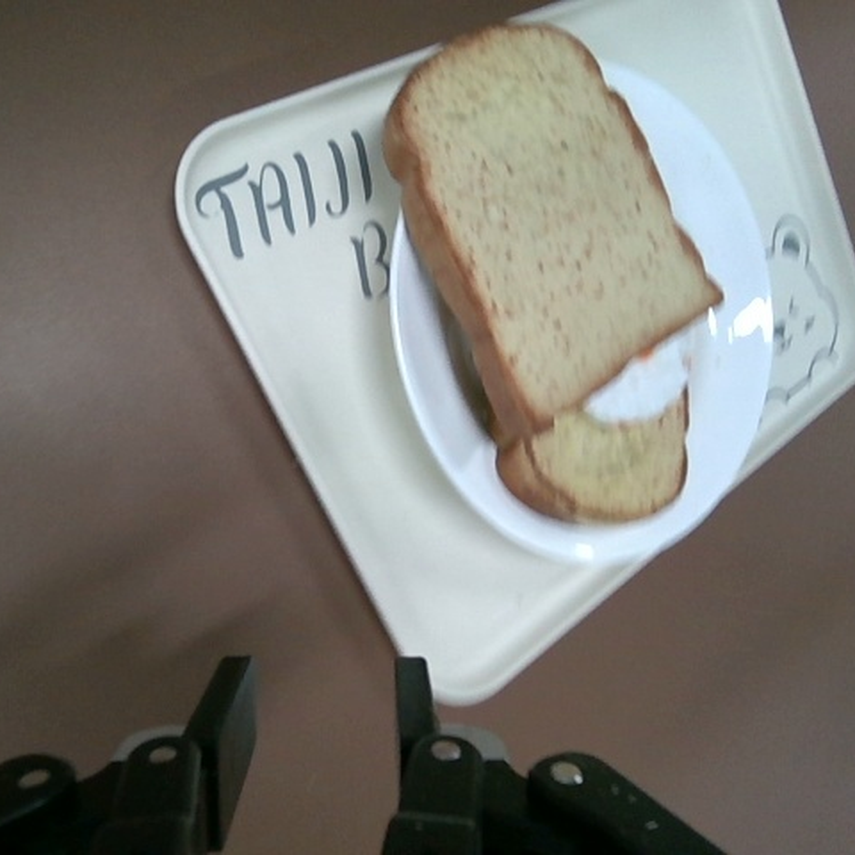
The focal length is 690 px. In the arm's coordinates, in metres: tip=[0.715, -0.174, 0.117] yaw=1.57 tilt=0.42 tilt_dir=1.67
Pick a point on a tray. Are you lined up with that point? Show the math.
Tray: pixel (309, 339)
Where the gripper would land: (220, 584)
Offset right in the image ~ 0.041 m
Offset up in the image ~ 0.097 m
Image right, in the arm's axes = (cos(yaw), sin(yaw)) = (cos(1.57), sin(1.57)) = (0.001, 1.000)
Image up, in the arm's axes = (-sin(yaw), cos(yaw)) = (-1.000, 0.001)
Move = offset right * image right + offset up * image up = 0.041 * (0.001, 1.000) + 0.097 * (-1.000, 0.001) = (-0.097, 0.041) m
New position = tip + move = (0.715, -0.174) + (-0.097, 0.041) = (0.618, -0.133) m
Length of the move = sqrt((-0.097)**2 + 0.041**2) = 0.105 m
Lined up (within 0.02 m)? 0.105 >= 0.02, so no
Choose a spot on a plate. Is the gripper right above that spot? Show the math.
Plate: pixel (716, 198)
Where the gripper would land: (220, 584)
Offset right in the image ~ 0.248 m
Offset up in the image ~ 0.169 m
Image right, in the arm's axes = (cos(yaw), sin(yaw)) = (cos(1.57), sin(1.57)) = (0.001, 1.000)
Image up, in the arm's axes = (-sin(yaw), cos(yaw)) = (-1.000, 0.001)
Move = offset right * image right + offset up * image up = 0.248 * (0.001, 1.000) + 0.169 * (-1.000, 0.001) = (-0.169, 0.248) m
New position = tip + move = (0.715, -0.174) + (-0.169, 0.248) = (0.546, 0.074) m
Length of the move = sqrt((-0.169)**2 + 0.248**2) = 0.300 m
Lined up (within 0.02 m)? 0.300 >= 0.02, so no
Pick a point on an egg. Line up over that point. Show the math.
Egg: pixel (645, 380)
Where the gripper would land: (220, 584)
Offset right in the image ~ 0.192 m
Offset up in the image ~ 0.078 m
Image right, in the arm's axes = (cos(yaw), sin(yaw)) = (cos(1.57), sin(1.57)) = (0.001, 1.000)
Image up, in the arm's axes = (-sin(yaw), cos(yaw)) = (-1.000, 0.001)
Move = offset right * image right + offset up * image up = 0.192 * (0.001, 1.000) + 0.078 * (-1.000, 0.001) = (-0.078, 0.192) m
New position = tip + move = (0.715, -0.174) + (-0.078, 0.192) = (0.637, 0.018) m
Length of the move = sqrt((-0.078)**2 + 0.192**2) = 0.207 m
Already lined up (within 0.02 m)? 0.207 >= 0.02, so no
